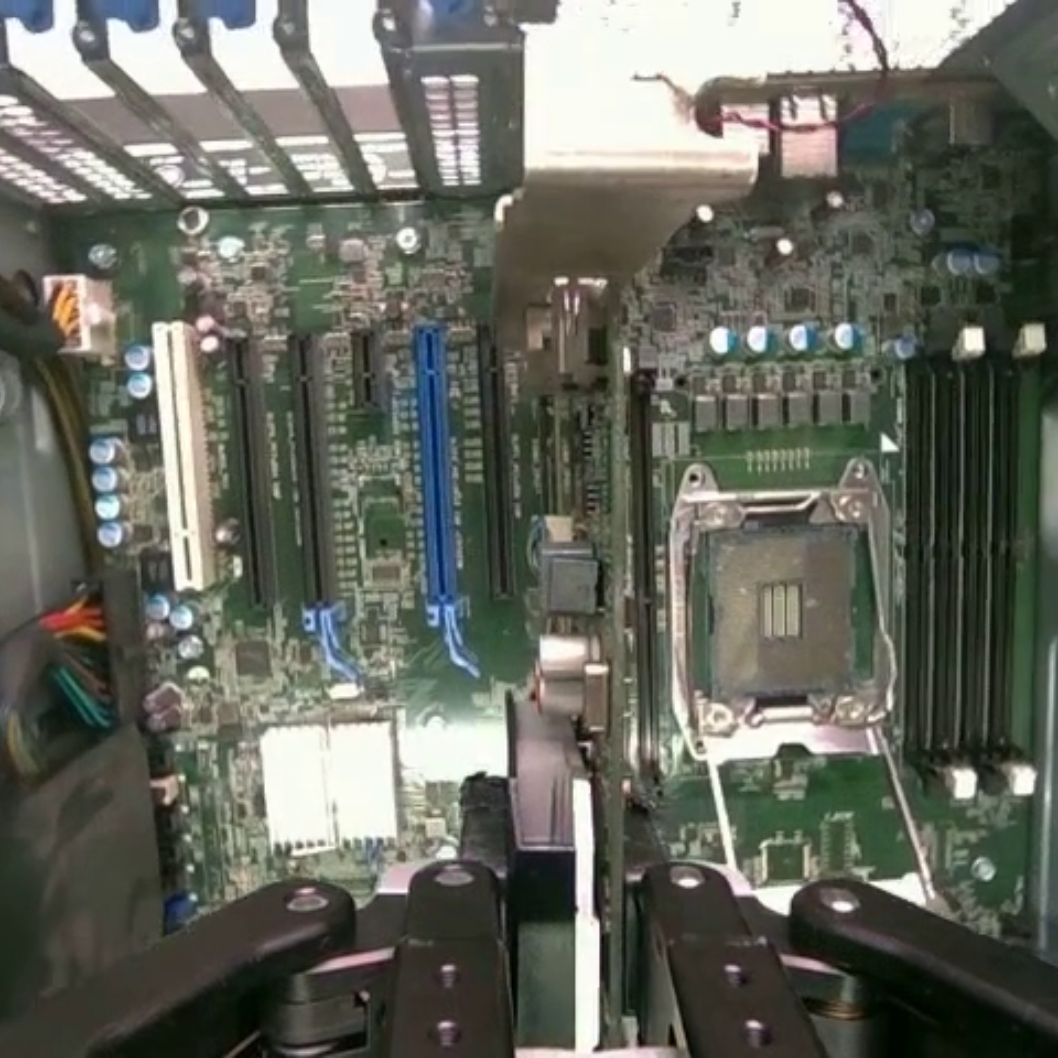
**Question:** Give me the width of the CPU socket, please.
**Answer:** 7.4 cm.

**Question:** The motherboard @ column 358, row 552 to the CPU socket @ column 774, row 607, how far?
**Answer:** 14.4 cm.

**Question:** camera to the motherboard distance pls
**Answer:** 29.3 cm.

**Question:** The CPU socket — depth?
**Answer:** 29.9 cm.

